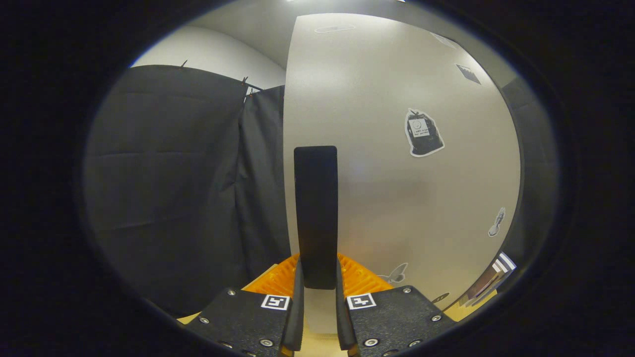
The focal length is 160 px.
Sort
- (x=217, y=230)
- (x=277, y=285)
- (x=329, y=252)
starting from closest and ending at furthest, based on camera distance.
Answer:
(x=277, y=285), (x=329, y=252), (x=217, y=230)

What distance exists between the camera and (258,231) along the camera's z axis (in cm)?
108.9

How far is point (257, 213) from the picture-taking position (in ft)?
3.587

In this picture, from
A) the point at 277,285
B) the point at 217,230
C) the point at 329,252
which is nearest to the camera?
the point at 277,285

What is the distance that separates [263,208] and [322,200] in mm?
1073

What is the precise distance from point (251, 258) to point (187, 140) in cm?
106.9

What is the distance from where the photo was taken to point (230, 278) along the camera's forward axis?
0.876 meters

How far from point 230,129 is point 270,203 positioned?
725 mm

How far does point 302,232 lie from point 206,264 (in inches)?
46.19

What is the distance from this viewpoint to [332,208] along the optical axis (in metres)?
0.120

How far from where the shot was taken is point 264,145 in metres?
1.170

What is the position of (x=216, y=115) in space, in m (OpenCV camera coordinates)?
(-0.788, -0.601, 0.925)

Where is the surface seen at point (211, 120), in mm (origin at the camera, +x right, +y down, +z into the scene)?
(-802, -542, 896)

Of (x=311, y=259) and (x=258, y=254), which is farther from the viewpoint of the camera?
(x=258, y=254)

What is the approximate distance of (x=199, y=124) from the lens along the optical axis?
815 mm

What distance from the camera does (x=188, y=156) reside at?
0.771 m

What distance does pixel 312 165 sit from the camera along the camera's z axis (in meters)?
0.116

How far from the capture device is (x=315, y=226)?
0.121 metres

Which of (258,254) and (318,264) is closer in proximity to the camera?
(318,264)

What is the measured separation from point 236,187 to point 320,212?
1141 millimetres

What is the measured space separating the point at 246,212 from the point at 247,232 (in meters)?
0.173

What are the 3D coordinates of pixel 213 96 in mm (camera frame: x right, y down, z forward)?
(-841, -784, 864)

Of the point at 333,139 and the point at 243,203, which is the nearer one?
the point at 333,139
